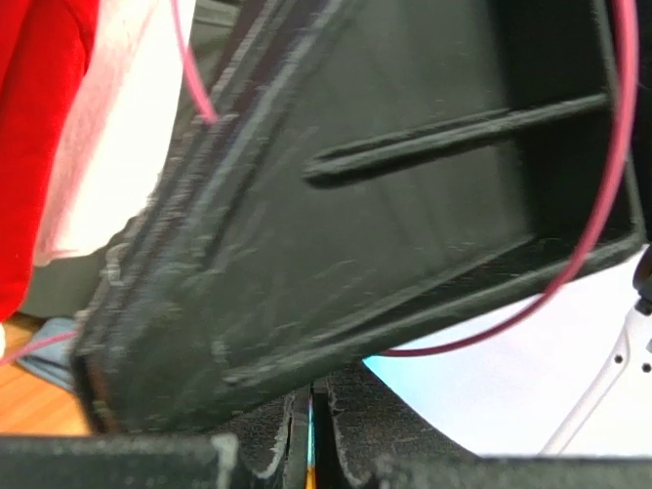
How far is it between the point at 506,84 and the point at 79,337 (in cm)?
7.2

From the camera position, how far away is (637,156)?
99 millimetres

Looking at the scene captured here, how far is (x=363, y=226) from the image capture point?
0.082 meters

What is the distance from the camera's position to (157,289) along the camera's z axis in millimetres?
66

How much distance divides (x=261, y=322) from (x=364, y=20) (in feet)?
0.135

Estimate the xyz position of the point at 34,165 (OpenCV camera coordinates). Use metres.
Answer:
(-0.167, -0.045, 0.358)

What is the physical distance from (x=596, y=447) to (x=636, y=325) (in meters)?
0.089

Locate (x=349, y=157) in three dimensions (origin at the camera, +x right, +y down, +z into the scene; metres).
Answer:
(0.003, -0.011, 0.080)

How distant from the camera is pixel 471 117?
94 millimetres

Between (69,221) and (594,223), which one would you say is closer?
(594,223)

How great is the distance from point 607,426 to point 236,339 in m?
0.426

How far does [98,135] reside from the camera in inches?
16.47

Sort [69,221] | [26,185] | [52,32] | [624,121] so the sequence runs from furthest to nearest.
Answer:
[69,221] → [26,185] → [52,32] → [624,121]

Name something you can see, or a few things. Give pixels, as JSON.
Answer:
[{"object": "red cable", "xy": [468, 340]}]

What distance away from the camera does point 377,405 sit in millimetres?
88

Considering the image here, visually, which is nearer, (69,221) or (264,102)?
(264,102)

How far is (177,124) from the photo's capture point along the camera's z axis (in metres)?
0.686

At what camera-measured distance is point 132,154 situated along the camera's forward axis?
1.400ft
